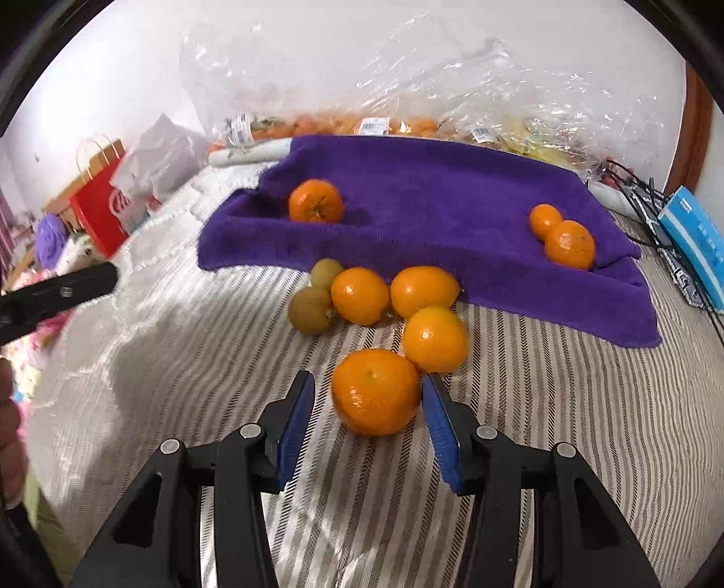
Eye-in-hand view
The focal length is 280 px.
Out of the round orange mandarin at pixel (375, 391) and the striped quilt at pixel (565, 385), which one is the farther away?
The striped quilt.

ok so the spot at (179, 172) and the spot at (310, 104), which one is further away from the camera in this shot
The spot at (179, 172).

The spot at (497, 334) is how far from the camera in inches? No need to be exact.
~6 inches.

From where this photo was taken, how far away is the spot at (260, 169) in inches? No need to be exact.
~14 inches.

